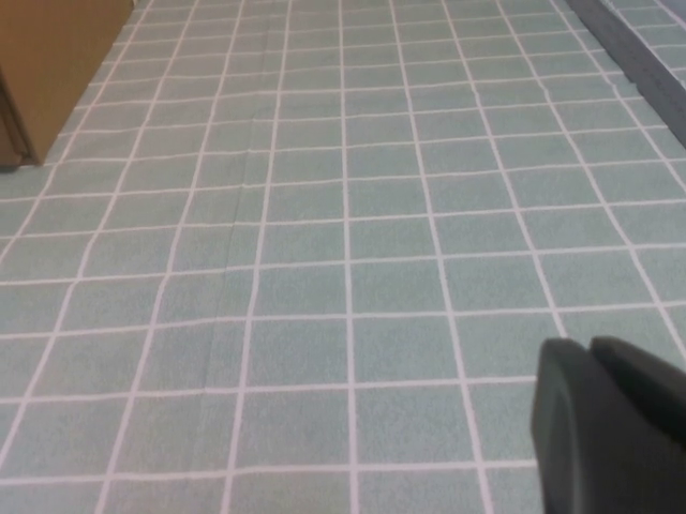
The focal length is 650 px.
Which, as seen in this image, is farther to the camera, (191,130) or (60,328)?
(191,130)

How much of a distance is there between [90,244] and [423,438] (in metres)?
0.217

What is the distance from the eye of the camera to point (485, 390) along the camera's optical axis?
0.901ft

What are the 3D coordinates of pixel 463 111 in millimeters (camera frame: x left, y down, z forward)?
(-89, -106, 450)

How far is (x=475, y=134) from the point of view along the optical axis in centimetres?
42.7

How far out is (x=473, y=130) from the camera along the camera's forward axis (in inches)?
17.01

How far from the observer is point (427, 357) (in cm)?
29.0

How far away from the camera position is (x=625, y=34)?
50.5 centimetres

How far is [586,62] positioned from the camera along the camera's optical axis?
494 millimetres

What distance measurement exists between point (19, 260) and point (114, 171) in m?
0.090

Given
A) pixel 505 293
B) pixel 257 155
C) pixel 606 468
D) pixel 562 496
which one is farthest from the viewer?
pixel 257 155

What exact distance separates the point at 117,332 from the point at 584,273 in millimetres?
231

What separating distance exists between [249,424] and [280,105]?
0.274m

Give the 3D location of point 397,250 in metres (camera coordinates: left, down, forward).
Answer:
(-0.033, -0.008, 0.345)

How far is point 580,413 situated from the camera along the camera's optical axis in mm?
81

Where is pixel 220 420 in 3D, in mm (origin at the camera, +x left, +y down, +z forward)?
(48, 65, 271)

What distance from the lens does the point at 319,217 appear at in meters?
0.370

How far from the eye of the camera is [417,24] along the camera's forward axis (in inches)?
22.33

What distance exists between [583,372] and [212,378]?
21.6 centimetres

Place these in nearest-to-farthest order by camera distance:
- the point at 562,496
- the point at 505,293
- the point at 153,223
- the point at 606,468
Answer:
the point at 606,468 < the point at 562,496 < the point at 505,293 < the point at 153,223

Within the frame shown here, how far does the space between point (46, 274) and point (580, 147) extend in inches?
12.73

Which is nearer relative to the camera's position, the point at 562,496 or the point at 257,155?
the point at 562,496

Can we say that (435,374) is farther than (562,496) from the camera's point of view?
Yes
